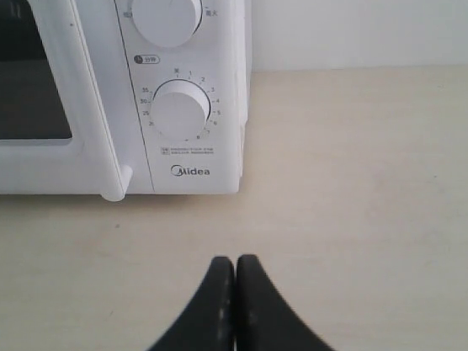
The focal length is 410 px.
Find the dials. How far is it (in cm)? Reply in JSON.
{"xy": [178, 108], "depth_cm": 31.8}
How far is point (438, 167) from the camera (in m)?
0.439
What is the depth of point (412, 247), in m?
0.350
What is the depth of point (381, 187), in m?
0.417
